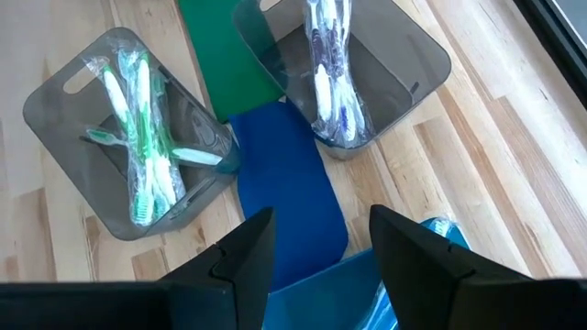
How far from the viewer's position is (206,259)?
0.066 meters

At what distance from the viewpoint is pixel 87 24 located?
0.417 m

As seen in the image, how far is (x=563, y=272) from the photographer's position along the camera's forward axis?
11.69 inches

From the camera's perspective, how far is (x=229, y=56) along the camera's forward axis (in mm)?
385

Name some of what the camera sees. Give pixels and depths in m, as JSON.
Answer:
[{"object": "blue mat", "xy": [289, 174], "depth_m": 0.339}, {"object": "grey bin", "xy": [55, 120], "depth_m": 0.319}]

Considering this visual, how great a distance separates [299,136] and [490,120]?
8.61 inches

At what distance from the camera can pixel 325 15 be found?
0.298 meters

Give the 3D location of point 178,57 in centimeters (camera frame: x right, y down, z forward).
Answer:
(-15.9, -14.2, 39.2)

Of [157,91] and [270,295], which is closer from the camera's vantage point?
[270,295]

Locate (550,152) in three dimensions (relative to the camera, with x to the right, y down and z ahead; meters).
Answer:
(0.277, -0.013, 0.324)

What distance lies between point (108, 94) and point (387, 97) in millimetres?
308

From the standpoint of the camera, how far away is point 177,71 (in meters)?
0.386

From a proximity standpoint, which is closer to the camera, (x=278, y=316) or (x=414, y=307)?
(x=414, y=307)

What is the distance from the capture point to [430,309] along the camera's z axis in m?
0.067

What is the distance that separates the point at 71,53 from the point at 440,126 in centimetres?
49.4

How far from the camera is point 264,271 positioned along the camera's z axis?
84mm

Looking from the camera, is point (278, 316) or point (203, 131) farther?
point (203, 131)

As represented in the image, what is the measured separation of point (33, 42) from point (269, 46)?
34.0cm
